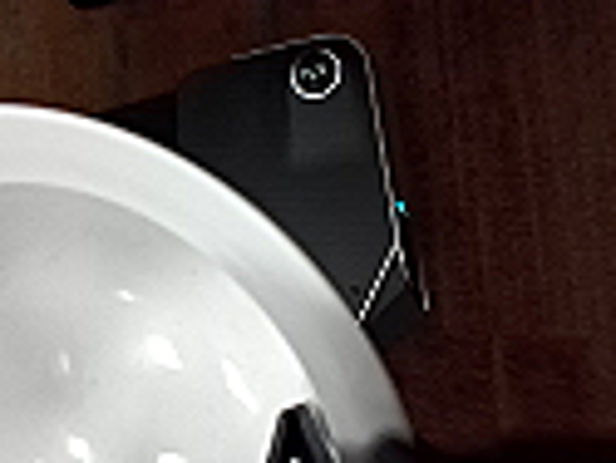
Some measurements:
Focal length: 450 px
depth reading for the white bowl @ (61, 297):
159mm
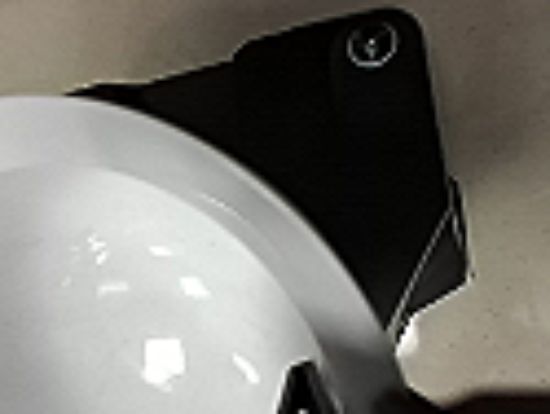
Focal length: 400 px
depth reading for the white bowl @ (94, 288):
170mm
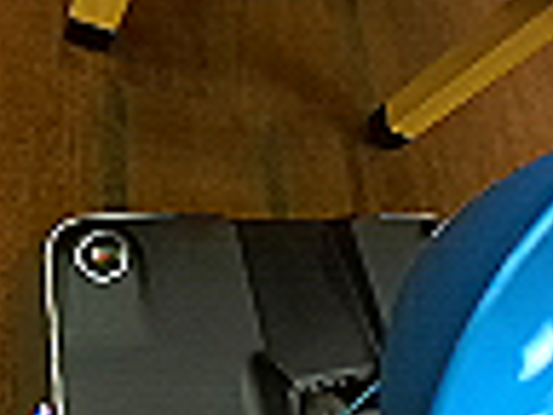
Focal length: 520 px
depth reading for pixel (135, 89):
987mm
